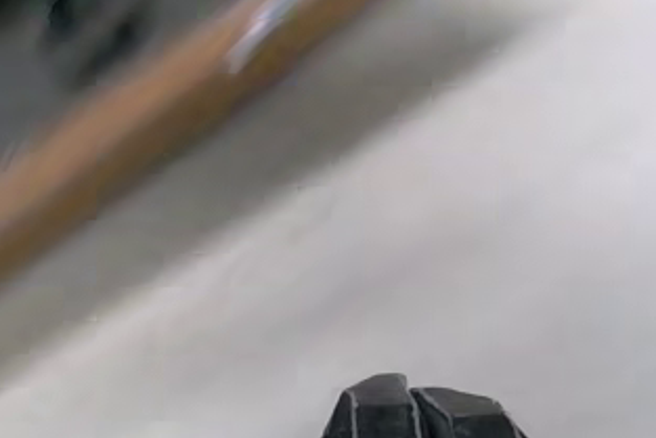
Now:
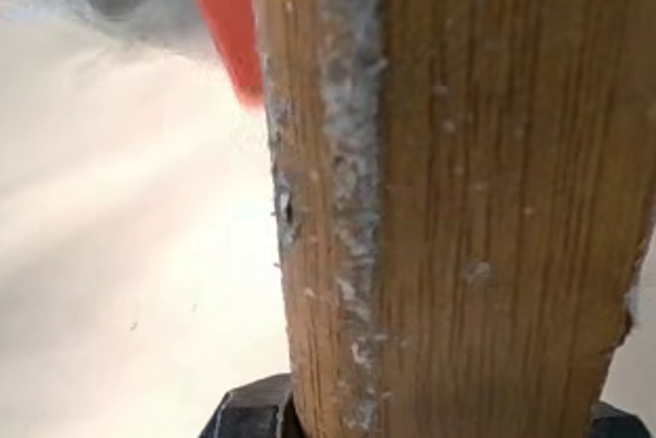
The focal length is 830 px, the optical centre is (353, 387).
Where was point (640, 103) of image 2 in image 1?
moved
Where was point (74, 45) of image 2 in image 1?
out of view
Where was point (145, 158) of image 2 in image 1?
out of view
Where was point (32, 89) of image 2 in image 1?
out of view
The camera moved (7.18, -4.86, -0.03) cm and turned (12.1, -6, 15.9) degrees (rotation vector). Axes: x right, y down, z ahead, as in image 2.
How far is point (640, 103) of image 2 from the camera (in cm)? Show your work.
In image 1: it moved, so can't triangulate
Depth ≈ 5.9 cm
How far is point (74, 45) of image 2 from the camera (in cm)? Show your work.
In image 1: out of view, so can't triangulate
Depth ≈ 41.7 cm
